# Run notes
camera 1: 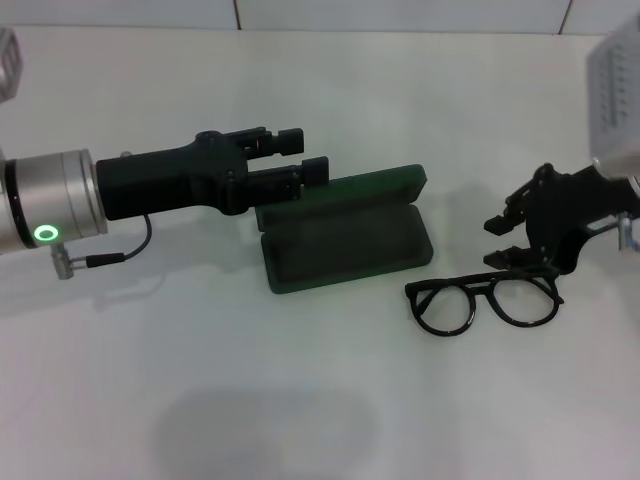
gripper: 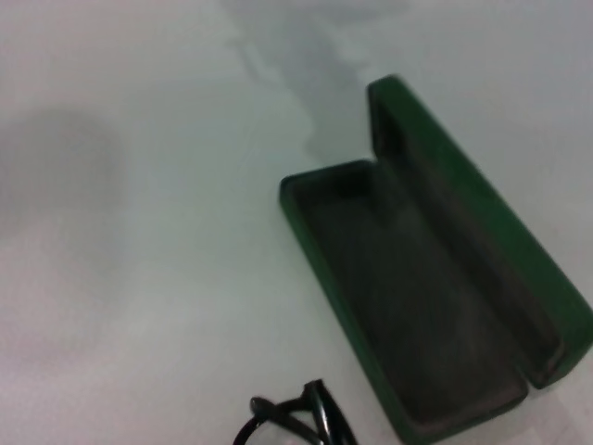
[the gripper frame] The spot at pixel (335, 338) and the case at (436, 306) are 0.055 metres apart.
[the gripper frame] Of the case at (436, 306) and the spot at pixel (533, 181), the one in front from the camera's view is the case at (436, 306).
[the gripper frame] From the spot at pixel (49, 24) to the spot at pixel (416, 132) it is 0.292 metres.
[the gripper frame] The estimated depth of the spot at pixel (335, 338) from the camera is 0.285 metres.
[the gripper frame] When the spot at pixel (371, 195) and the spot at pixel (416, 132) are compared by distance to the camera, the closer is the spot at pixel (416, 132).
